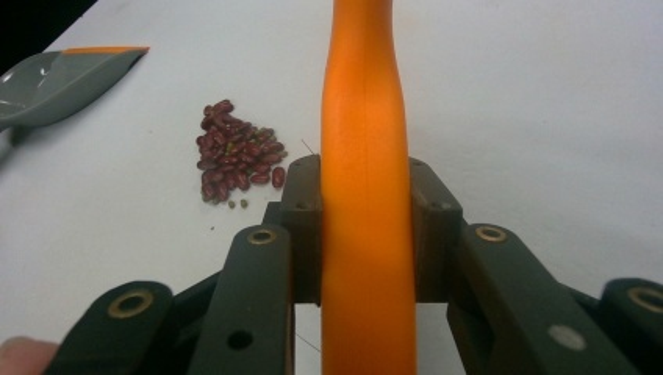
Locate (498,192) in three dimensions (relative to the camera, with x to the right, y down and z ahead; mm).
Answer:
(85, 3, 171)

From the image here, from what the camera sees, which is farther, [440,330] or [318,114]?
[318,114]

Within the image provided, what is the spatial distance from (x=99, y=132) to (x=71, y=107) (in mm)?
60

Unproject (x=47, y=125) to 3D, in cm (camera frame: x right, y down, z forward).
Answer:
(-30.7, -6.7, 36.5)

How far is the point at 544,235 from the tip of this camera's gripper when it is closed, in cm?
9.9

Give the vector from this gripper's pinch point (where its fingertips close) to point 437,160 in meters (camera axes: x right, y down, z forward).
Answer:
(0.051, -0.022, 0.080)

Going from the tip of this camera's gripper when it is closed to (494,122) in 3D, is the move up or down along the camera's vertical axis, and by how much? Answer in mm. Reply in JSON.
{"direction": "up", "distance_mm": 43}

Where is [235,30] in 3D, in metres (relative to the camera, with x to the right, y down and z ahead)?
(-0.099, -0.162, 0.350)

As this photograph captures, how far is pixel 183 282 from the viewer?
20.4 centimetres

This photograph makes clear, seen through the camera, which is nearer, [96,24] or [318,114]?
[318,114]

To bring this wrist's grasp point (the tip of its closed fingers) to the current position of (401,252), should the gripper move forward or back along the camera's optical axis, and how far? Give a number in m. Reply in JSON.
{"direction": "back", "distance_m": 0.033}

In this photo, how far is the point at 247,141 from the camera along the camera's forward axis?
0.250 m

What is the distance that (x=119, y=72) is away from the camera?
37.1 cm

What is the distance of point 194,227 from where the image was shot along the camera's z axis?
8.87 inches

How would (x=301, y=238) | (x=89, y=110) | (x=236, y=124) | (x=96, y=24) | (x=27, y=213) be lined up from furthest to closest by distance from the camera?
(x=96, y=24) > (x=89, y=110) > (x=27, y=213) > (x=236, y=124) > (x=301, y=238)

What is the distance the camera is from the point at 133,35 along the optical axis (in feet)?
1.414

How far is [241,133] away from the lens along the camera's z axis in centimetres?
25.8

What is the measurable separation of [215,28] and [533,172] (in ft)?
1.123

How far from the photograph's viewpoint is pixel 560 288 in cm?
5.7

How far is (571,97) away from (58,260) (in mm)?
358

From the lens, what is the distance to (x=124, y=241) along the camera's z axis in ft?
0.787

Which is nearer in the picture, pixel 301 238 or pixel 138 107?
pixel 301 238

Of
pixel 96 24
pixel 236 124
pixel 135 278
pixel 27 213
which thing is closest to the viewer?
pixel 135 278

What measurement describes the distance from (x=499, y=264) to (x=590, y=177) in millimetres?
135

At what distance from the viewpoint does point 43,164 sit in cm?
33.2

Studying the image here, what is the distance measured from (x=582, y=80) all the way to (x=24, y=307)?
38.7 centimetres

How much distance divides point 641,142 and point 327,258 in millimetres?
174
